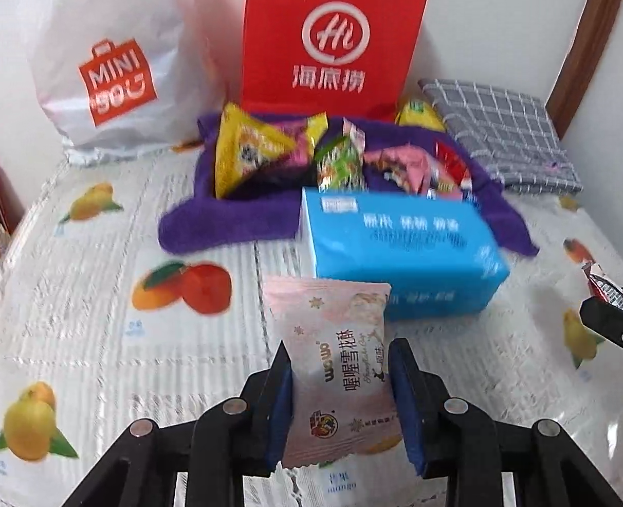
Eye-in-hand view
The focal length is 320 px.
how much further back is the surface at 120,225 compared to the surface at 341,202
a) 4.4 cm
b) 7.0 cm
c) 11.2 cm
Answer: a
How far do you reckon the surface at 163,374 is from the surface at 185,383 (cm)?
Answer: 1.8 cm
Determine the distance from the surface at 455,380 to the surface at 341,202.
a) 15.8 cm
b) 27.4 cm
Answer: a
